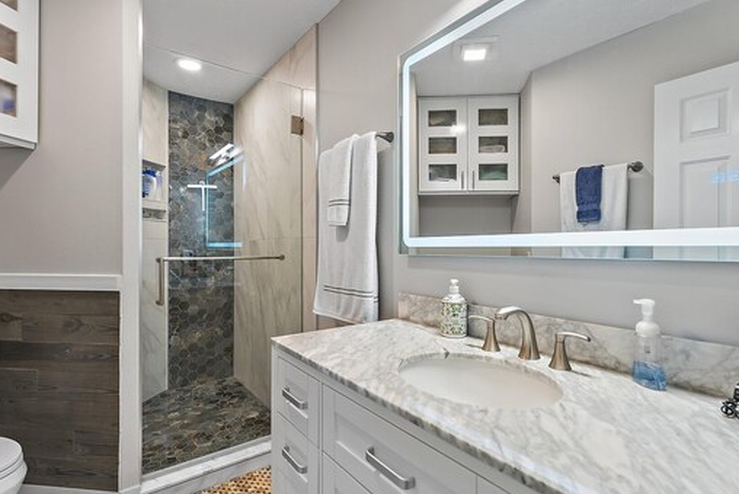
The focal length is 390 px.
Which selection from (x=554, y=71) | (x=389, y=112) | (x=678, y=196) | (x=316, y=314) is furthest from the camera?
(x=316, y=314)

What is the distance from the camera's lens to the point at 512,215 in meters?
1.18

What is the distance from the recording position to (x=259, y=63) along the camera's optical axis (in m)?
2.65

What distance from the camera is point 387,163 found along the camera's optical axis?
1.69 metres

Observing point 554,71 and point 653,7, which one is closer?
point 653,7

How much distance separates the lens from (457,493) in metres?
0.61

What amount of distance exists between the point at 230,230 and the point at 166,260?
423mm

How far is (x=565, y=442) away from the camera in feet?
1.88

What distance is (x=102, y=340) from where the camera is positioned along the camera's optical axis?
1.73m

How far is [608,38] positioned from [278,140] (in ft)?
6.35

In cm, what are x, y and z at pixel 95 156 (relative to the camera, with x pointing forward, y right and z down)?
(177, -118, -39)

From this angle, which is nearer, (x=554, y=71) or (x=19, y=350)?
(x=554, y=71)

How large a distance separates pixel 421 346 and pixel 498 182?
56 cm

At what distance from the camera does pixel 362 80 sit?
1851 millimetres

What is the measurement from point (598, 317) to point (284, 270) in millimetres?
1840

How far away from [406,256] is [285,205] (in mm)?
1117

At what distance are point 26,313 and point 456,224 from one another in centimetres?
188

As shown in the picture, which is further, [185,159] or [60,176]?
[185,159]

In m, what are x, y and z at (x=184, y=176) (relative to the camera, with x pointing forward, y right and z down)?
(2.32, -1.06, -0.41)

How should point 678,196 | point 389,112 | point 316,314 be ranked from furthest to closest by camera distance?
1. point 316,314
2. point 389,112
3. point 678,196

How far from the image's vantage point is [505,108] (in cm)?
121

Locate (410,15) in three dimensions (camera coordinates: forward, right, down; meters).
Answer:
(1.57, 0.17, -0.92)

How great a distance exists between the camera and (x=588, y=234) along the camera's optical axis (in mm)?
975
